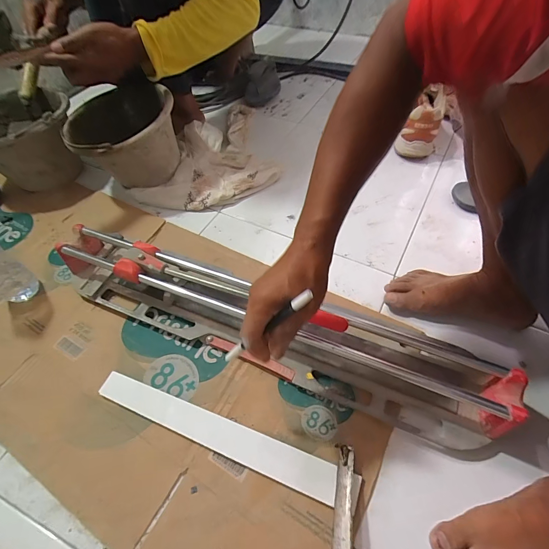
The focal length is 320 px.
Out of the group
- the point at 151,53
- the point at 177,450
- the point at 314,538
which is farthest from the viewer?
the point at 151,53

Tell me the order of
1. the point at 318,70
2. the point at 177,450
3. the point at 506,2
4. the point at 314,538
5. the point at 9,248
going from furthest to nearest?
the point at 318,70 → the point at 9,248 → the point at 177,450 → the point at 314,538 → the point at 506,2

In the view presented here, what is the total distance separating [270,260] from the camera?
0.631 meters

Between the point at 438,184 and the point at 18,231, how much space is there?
98.1 cm

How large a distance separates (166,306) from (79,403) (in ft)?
0.639

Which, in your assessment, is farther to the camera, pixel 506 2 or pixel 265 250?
pixel 265 250

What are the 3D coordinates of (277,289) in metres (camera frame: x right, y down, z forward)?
(0.003, 0.016, 0.323)

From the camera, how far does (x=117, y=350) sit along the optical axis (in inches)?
21.47

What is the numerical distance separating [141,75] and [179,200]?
0.871ft

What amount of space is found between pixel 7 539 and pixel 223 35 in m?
0.914

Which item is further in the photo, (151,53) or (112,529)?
(151,53)

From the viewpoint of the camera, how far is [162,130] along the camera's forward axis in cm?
70.1

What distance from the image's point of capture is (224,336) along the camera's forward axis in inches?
20.74

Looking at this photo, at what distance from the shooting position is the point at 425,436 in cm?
42.1

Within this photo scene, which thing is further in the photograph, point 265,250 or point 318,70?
point 318,70

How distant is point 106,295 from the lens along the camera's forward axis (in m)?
0.607

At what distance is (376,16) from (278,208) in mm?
1165

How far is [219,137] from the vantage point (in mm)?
867

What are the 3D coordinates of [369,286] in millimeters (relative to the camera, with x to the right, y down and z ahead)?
(175, 23, 587)

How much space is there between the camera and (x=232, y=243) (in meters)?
0.669

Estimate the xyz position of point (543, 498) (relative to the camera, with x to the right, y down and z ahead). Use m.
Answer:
(0.290, 0.241, 0.343)

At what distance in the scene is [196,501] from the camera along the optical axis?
1.354 feet

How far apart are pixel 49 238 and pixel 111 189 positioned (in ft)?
0.602
